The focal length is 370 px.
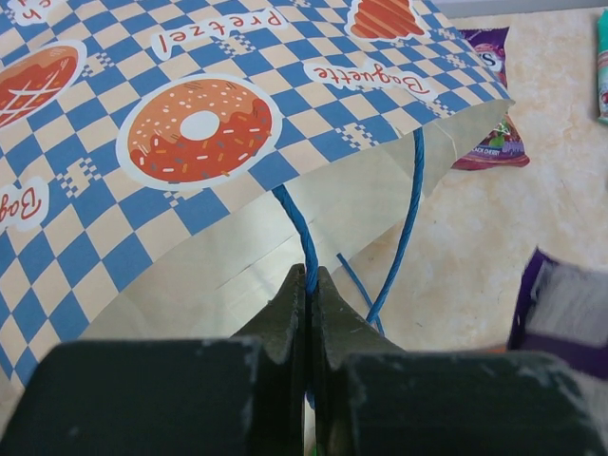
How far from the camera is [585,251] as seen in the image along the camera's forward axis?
442 millimetres

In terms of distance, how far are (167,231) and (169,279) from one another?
24.3cm

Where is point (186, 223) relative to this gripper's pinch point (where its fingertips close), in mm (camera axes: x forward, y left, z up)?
(-47, 35, 20)

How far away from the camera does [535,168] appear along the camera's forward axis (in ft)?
1.47

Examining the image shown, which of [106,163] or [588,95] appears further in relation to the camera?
[588,95]

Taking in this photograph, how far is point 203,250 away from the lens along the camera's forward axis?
338mm

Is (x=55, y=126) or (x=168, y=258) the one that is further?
(x=168, y=258)

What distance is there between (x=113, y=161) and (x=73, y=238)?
2.6cm

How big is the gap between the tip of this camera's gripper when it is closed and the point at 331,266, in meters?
0.21

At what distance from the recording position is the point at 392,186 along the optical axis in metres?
0.39

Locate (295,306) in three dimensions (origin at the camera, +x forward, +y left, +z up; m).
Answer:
(0.101, 0.004, -0.021)

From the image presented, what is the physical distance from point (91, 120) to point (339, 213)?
27.6cm

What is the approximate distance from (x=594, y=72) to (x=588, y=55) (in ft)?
0.09

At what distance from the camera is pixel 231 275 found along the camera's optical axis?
0.34 m

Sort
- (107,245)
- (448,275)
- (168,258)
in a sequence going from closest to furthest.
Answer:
(107,245) → (168,258) → (448,275)

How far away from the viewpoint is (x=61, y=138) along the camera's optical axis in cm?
11.9

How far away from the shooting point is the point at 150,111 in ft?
0.39

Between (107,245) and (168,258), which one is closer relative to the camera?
(107,245)

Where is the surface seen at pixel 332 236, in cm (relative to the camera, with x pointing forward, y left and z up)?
(36.9, -2.4, -0.7)

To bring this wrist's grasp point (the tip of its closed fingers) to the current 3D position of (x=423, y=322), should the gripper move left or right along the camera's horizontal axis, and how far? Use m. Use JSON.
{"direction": "right", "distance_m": 0.115}

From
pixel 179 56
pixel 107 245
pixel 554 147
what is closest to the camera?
pixel 107 245

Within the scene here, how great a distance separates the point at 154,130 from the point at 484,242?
385 millimetres

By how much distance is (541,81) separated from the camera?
481mm

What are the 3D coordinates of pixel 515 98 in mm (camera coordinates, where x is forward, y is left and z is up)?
(465, -261, 165)

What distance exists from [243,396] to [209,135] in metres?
0.10

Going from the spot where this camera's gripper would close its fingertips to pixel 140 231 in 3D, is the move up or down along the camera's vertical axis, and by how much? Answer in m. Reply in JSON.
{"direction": "up", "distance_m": 0.018}

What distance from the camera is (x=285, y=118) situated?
0.386 feet
